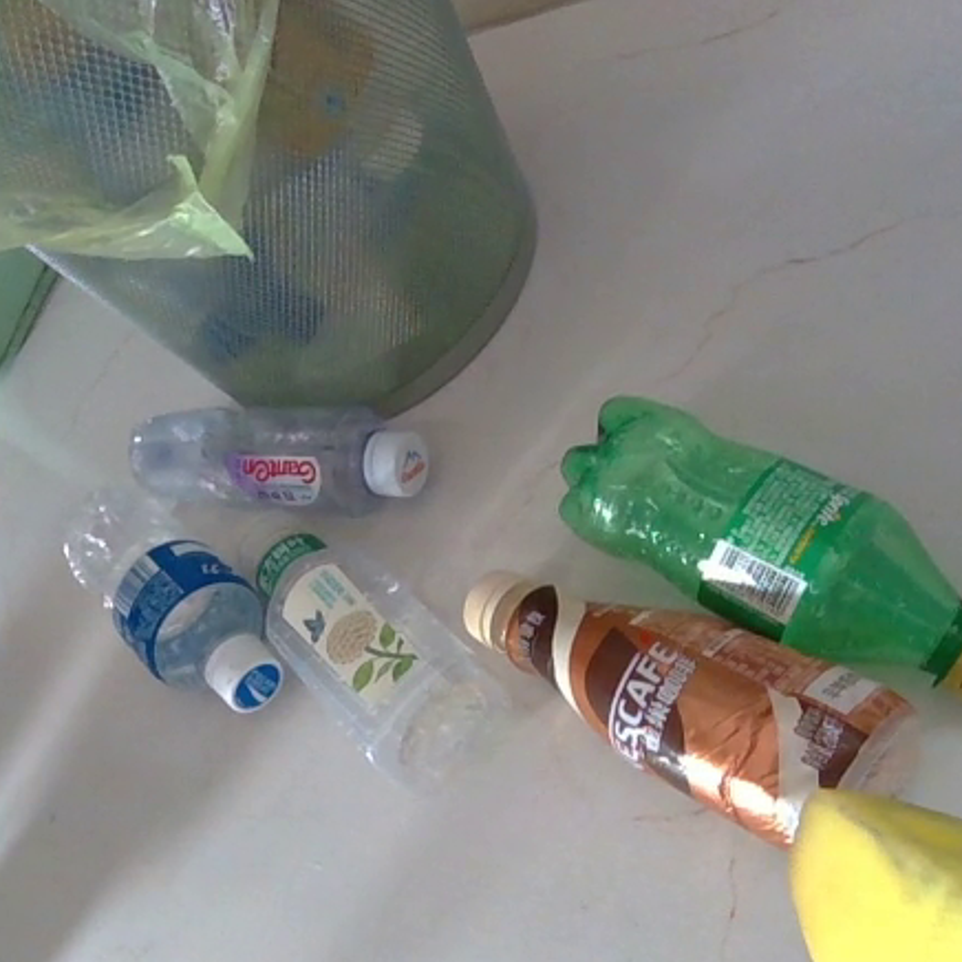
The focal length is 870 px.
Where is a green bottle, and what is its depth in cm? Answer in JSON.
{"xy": [782, 548], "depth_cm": 28.1}
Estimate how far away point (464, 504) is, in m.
0.423
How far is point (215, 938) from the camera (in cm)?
38.8
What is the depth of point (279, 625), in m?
0.374
